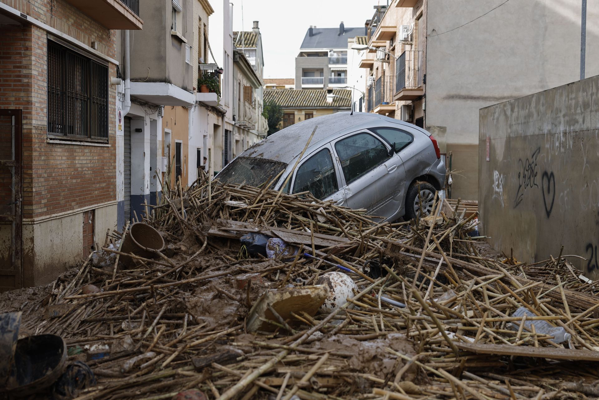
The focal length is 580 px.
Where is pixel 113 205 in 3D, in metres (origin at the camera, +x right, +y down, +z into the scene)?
(-3.56, 0.10, 11.15)

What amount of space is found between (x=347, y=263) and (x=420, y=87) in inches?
652

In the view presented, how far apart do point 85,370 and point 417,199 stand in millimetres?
7127

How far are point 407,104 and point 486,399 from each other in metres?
22.0

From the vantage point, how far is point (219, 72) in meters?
21.5

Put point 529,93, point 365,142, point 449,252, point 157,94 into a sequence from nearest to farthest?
point 449,252 < point 365,142 < point 157,94 < point 529,93

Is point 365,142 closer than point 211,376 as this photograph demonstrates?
No

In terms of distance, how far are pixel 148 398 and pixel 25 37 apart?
612 cm

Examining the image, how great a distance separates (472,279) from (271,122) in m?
56.6

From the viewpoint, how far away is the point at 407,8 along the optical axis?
2489cm

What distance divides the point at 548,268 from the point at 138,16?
31.2ft

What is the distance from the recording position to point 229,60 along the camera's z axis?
1222 inches

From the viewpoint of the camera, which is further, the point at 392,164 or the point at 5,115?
the point at 392,164

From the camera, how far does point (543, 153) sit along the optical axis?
819 cm

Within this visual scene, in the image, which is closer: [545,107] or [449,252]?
[449,252]

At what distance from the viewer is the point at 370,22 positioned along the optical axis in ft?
144

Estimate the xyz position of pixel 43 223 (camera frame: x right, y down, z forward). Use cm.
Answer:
(-355, 33, 809)

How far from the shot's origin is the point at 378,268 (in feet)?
20.1

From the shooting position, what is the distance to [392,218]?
9.60 meters

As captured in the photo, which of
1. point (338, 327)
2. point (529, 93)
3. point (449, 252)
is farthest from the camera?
point (529, 93)

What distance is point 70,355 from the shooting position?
4441 millimetres

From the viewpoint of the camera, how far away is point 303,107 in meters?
64.7

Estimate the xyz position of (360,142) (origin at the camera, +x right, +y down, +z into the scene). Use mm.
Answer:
(991, -931, 9461)
